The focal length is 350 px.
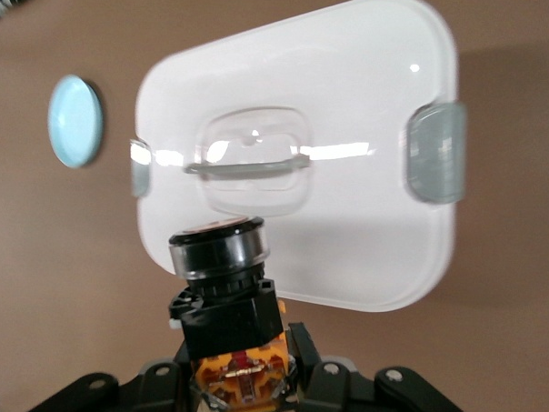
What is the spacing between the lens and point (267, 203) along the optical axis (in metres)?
0.31

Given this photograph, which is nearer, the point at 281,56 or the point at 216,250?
the point at 216,250

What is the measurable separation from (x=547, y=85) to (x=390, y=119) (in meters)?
0.19

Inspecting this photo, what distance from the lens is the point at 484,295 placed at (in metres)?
0.36

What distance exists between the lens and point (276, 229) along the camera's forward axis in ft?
1.01

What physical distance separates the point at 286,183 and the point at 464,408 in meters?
0.31

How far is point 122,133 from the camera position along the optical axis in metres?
0.67

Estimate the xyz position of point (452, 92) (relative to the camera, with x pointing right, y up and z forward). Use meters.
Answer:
(0.118, 0.076, 0.234)

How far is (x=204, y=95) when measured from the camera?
1.132 feet

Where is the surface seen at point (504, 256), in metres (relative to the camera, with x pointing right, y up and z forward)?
(0.227, -0.050, 0.346)

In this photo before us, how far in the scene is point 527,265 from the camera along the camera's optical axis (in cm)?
33.5

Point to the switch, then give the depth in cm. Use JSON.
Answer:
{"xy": [225, 306], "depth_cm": 11.1}

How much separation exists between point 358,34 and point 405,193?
12.2 centimetres

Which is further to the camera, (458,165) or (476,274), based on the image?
(476,274)

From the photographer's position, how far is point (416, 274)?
24.5 cm

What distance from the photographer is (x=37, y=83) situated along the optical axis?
2.764ft

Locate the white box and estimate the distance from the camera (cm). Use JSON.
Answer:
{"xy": [362, 101], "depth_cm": 26.1}

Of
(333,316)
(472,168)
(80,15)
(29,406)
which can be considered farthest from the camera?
(29,406)

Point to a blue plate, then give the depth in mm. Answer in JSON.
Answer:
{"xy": [75, 119], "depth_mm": 737}

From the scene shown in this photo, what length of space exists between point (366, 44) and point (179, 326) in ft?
0.76
